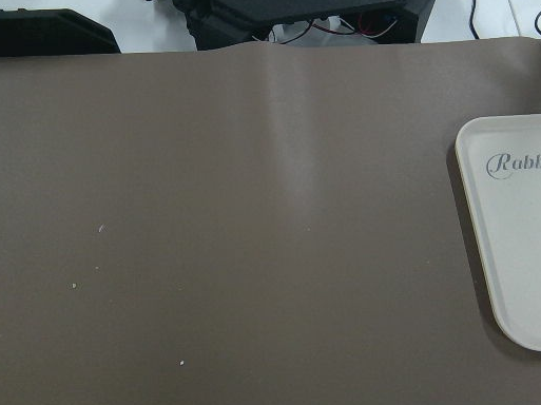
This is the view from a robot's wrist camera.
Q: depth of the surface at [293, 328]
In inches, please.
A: 16.3 inches
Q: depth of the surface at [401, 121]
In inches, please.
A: 19.5 inches
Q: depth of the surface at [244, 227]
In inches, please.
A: 17.8 inches
